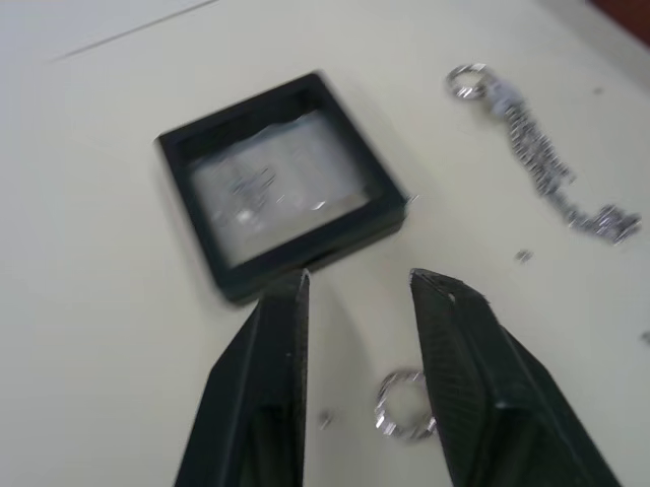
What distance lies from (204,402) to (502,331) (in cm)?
5.1

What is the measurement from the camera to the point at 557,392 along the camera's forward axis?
0.06 meters

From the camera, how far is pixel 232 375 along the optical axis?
6.5 cm

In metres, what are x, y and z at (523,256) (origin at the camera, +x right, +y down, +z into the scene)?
(0.066, 0.004, 0.133)

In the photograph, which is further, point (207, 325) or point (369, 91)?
point (369, 91)

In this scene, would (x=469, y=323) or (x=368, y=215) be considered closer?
(x=469, y=323)

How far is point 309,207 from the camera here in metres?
0.15

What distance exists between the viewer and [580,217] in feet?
0.45

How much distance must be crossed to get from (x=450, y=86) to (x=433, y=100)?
0.034 ft

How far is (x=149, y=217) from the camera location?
0.15 metres

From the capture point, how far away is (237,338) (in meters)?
0.07

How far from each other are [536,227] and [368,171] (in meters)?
0.06

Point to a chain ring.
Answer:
(403,405)

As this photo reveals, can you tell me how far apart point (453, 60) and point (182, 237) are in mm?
133

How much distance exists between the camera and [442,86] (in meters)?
0.17

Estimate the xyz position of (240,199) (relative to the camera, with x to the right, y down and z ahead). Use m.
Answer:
(-0.031, -0.016, 0.147)

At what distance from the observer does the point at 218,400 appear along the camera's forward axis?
6.2cm

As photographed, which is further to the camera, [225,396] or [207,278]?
[207,278]
